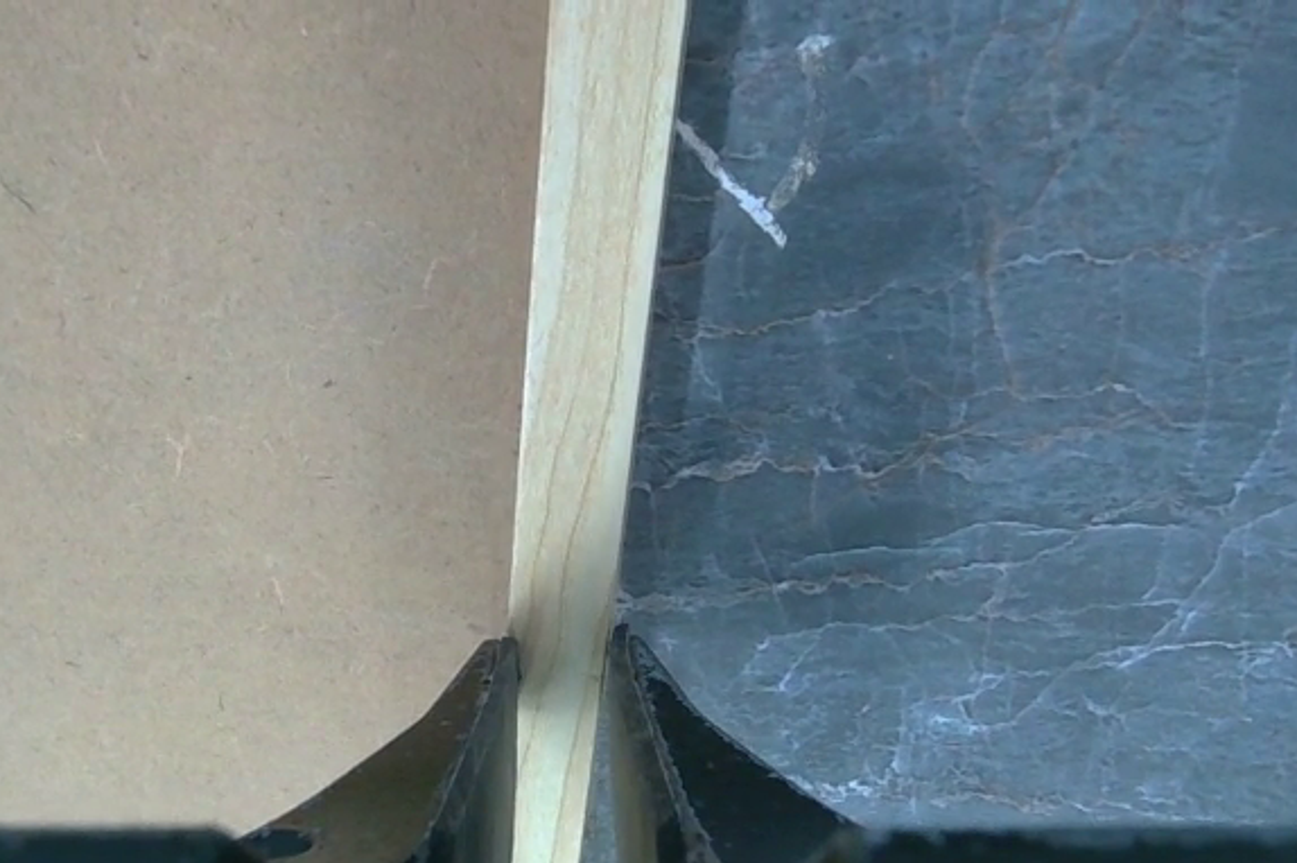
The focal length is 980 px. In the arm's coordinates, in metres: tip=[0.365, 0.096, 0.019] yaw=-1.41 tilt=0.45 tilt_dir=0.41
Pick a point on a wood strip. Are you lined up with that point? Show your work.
Wood strip: pixel (568, 529)
Going straight down, the gripper lands at: (563, 652)
Error right in the picture: about 0.000 m
Error up in the picture: about 0.020 m
Picture right, in the arm's axes = (cos(yaw), sin(yaw)) = (cos(-1.41), sin(-1.41)) = (0.160, -0.987)
Picture up, in the arm's axes = (-sin(yaw), cos(yaw)) = (0.987, 0.160)
Move = error right * picture right + error up * picture up = 0.000 * (0.160, -0.987) + 0.020 * (0.987, 0.160) = (0.020, 0.003) m
New position = tip + move = (0.365, 0.096) + (0.020, 0.003) = (0.385, 0.099) m
Distance to move = sqrt(0.020^2 + 0.003^2) = 0.02022 m
Lined up (within 0.02 m)? 0.02022 >= 0.02, so no
